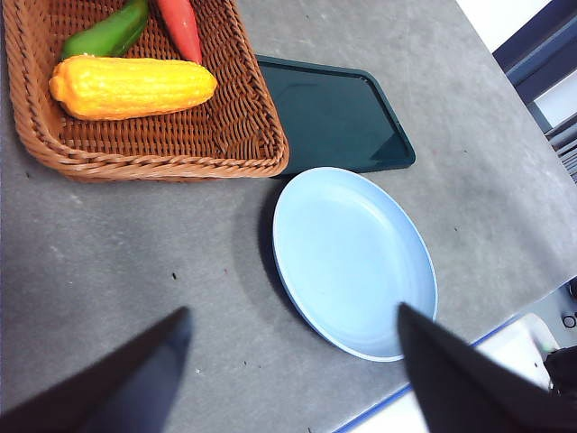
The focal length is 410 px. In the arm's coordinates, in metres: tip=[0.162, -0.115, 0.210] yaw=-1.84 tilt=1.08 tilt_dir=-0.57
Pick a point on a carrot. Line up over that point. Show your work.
Carrot: at (180, 26)
Where the gripper would land: (147, 426)
Offset right in the image ≈ -0.053 m (measured in the arm's xy plane; from this camera angle, the point appears right of the landing spot)
Offset up in the image ≈ 0.331 m
Image right, in the arm's axes = (cos(yaw), sin(yaw)) = (cos(-1.84), sin(-1.84)) = (-0.266, -0.964)
Image up, in the arm's axes = (-sin(yaw), cos(yaw)) = (0.964, -0.266)
Move = offset right · image right + offset up · image up = -0.053 · (-0.266, -0.964) + 0.331 · (0.964, -0.266) = (0.333, -0.037) m
Goal = tip + move = (0.162, -0.115) + (0.333, -0.037) = (0.495, -0.152) m
Length of the move = √(0.333² + (-0.037)²) = 0.335 m
Lined up before moving (within 0.02 m)? 0.335 ≥ 0.02, so no
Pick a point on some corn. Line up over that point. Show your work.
Corn: at (132, 87)
Where the gripper would land: (147, 426)
Offset right in the image ≈ -0.072 m
Offset up in the image ≈ 0.212 m
Image right, in the arm's axes = (cos(yaw), sin(yaw)) = (cos(-1.84), sin(-1.84)) = (-0.266, -0.964)
Image up, in the arm's axes = (-sin(yaw), cos(yaw)) = (0.964, -0.266)
Move = offset right · image right + offset up · image up = -0.072 · (-0.266, -0.964) + 0.212 · (0.964, -0.266) = (0.224, 0.013) m
Goal = tip + move = (0.162, -0.115) + (0.224, 0.013) = (0.386, -0.102) m
Length of the move = √(0.224² + 0.013²) = 0.224 m
Lined up before moving (within 0.02 m)? 0.224 ≥ 0.02, so no
